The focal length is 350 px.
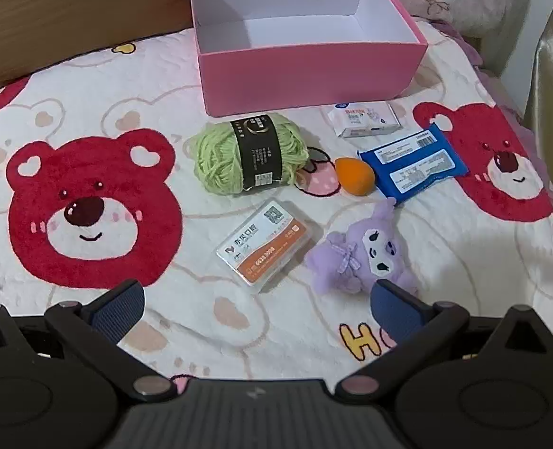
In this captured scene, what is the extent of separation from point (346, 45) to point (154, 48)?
0.304 metres

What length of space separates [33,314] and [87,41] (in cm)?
40.9

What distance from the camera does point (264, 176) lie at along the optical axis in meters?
0.376

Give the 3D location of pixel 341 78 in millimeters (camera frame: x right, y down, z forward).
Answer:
(84, -180, 412)

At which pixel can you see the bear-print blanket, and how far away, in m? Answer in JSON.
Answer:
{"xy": [13, 278], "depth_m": 0.331}

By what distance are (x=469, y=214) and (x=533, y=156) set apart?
0.625ft

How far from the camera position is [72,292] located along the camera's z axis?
33.6 centimetres

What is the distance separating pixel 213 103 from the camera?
0.412 metres

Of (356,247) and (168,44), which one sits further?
(168,44)

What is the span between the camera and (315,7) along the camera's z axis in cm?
50.9

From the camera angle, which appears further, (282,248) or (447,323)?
(282,248)

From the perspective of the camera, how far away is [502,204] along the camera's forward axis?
415mm

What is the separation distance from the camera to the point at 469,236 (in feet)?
1.303

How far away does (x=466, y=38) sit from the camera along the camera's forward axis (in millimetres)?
710

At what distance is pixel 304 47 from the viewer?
0.351 m

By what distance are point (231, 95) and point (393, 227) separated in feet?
0.814

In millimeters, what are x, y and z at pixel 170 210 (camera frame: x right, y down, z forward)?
(-119, -15, 388)

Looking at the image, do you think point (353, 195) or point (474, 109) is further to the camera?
point (474, 109)
